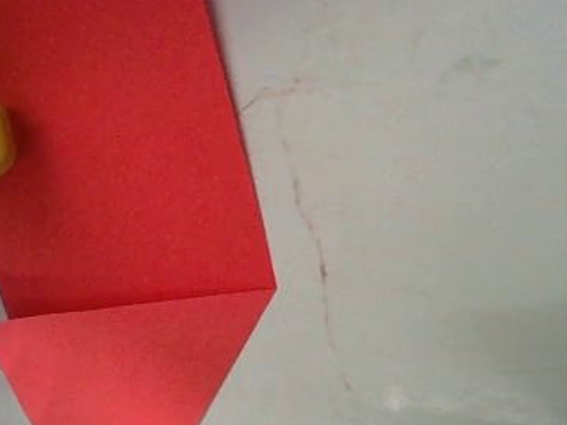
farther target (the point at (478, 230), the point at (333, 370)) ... point at (333, 370)
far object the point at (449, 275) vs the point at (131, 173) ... point at (131, 173)
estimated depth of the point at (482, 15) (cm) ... 10
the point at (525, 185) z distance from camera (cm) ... 10
